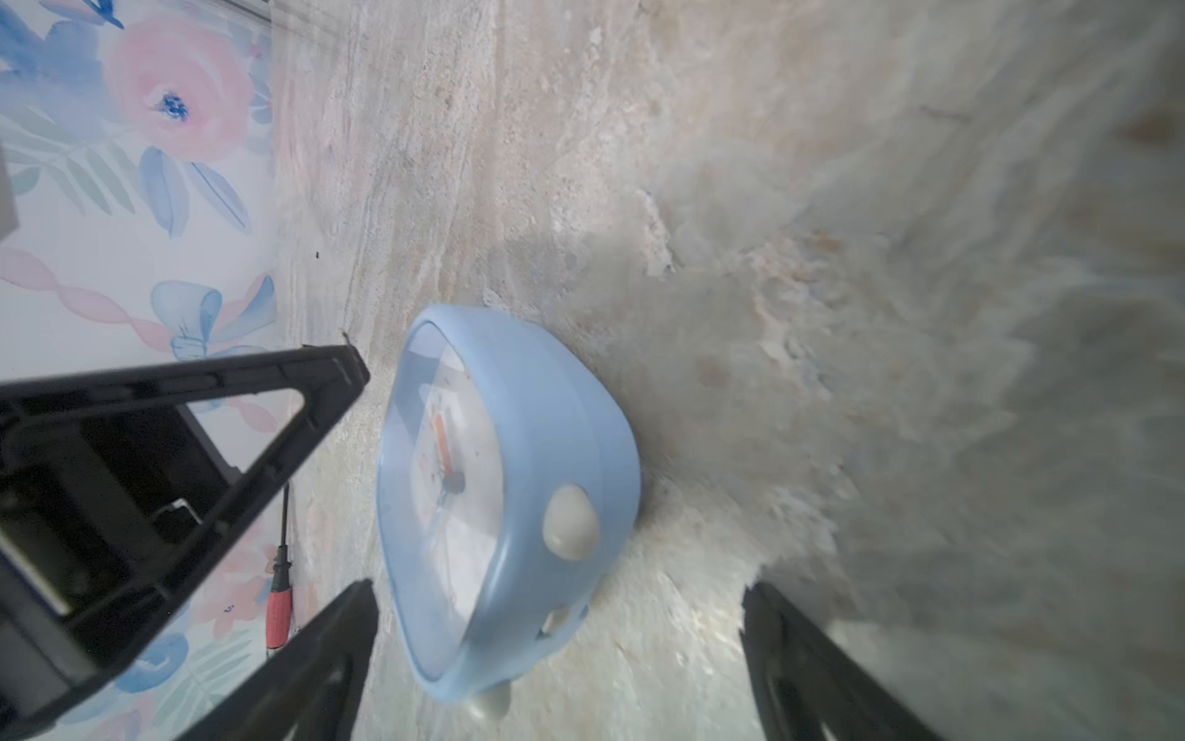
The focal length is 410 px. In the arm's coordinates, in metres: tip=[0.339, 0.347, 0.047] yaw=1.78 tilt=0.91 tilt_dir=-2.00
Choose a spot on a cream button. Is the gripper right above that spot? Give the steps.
Cream button: pixel (572, 520)
Where the gripper would land: (569, 607)
Offset right in the picture: about 0.006 m
Offset up in the picture: about 0.021 m
Picture right, in the arm's axes = (cos(yaw), sin(yaw)) = (cos(1.78), sin(1.78)) = (-0.208, 0.978)
Picture up, in the arm's axes = (-sin(yaw), cos(yaw)) = (-0.978, -0.208)
Move = offset right * picture right + offset up * picture up = 0.006 * (-0.208, 0.978) + 0.021 * (-0.978, -0.208) = (-0.022, 0.001) m
New position = tip + move = (0.339, 0.347) + (-0.022, 0.001) = (0.317, 0.348) m
Distance to move = sqrt((-0.022)^2 + 0.001^2) = 0.022 m
Lined up (within 0.02 m)? 0.022 >= 0.02, so no
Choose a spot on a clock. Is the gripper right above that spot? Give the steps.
Clock: pixel (513, 480)
Where the gripper would land: (569, 607)
Offset right in the picture: about -0.002 m
Offset up in the picture: about 0.029 m
Picture right, in the arm's axes = (cos(yaw), sin(yaw)) = (cos(1.78), sin(1.78)) = (-0.208, 0.978)
Picture up, in the arm's axes = (-sin(yaw), cos(yaw)) = (-0.978, -0.208)
Move = offset right * picture right + offset up * picture up = -0.002 * (-0.208, 0.978) + 0.029 * (-0.978, -0.208) = (-0.028, -0.008) m
New position = tip + move = (0.339, 0.347) + (-0.028, -0.008) = (0.311, 0.339) m
Distance to move = sqrt((-0.028)^2 + (-0.008)^2) = 0.029 m
Lined up (within 0.02 m)? 0.029 >= 0.02, so no
